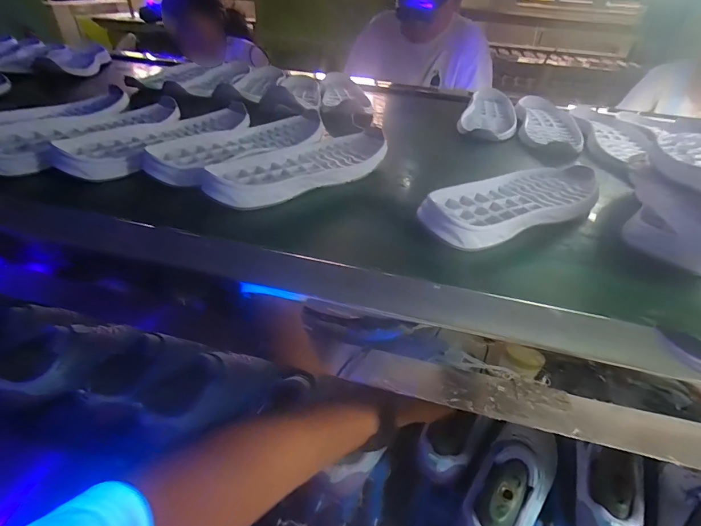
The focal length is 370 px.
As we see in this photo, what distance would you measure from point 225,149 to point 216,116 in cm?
14.6

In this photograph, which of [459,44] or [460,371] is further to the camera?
[459,44]

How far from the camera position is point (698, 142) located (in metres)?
0.39

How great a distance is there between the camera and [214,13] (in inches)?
46.49

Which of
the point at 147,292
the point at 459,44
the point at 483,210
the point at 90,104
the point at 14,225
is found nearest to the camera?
the point at 483,210

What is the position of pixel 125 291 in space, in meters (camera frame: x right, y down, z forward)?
(-0.592, 0.074, 0.962)

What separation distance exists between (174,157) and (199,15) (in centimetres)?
102.7

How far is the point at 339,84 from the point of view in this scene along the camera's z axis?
0.74m

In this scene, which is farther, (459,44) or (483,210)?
(459,44)

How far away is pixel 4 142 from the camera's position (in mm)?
398

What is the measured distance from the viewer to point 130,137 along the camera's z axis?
451 mm

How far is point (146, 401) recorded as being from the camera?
54.7 cm

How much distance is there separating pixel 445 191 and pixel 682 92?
1.14 meters

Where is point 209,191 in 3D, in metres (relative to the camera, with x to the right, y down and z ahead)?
(-0.140, -0.071, 0.363)

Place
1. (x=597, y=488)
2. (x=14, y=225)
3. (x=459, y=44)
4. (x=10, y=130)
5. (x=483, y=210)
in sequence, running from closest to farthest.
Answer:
(x=483, y=210), (x=10, y=130), (x=597, y=488), (x=14, y=225), (x=459, y=44)

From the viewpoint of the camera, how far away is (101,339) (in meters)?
0.61

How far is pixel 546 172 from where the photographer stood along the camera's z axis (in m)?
0.46

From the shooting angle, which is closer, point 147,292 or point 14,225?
point 14,225

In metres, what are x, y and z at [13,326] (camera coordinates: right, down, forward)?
(-0.586, 0.109, 0.635)

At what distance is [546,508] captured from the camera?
486 millimetres

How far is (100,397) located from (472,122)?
2.355 ft

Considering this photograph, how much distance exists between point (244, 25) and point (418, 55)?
611 mm

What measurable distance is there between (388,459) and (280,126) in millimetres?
506
